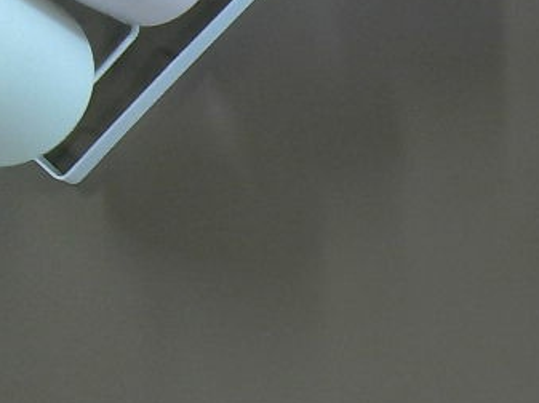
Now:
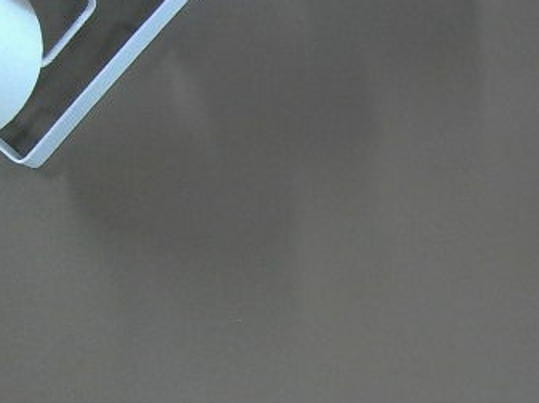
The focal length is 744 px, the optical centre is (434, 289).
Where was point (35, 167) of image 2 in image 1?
[74, 183]
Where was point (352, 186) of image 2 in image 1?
[379, 208]
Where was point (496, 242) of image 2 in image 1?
[517, 265]
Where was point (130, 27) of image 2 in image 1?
[169, 53]
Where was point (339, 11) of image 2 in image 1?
[370, 42]
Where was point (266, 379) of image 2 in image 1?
[291, 394]
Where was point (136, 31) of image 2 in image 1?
[175, 56]
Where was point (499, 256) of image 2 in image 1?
[519, 279]
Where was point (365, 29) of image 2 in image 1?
[394, 59]
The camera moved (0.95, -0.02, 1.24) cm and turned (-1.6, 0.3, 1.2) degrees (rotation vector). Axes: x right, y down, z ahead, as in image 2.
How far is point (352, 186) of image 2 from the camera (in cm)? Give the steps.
In image 1: (379, 208)
Lens distortion: small
With the camera's turn undone = (379, 208) rotated by (1.6, -0.3, -1.2) degrees = (373, 188)
Shift in x = 373 - 352 = 21 px
Pixels from centre = 373 - 434 = -61 px
Depth = (focal length * move right - pixels from centre * move ahead) / shift = (744 * 0.95 - (-61) * 1.24) / 21 = (706.8 - (-75.64)) / 21 = 782.44 / 21 = 37.3 cm
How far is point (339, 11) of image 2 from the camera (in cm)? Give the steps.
In image 1: (370, 42)
Lens distortion: small
With the camera's turn undone = (370, 42) rotated by (1.6, -0.3, -1.2) degrees = (360, 20)
Shift in x = 360 - 339 = 21 px
Pixels from centre = 360 - 434 = -74 px
Depth = (focal length * move right - pixels from centre * move ahead) / shift = (744 * 0.95 - (-74) * 1.24) / 21 = (706.8 - (-91.76)) / 21 = 798.56 / 21 = 38.0 cm
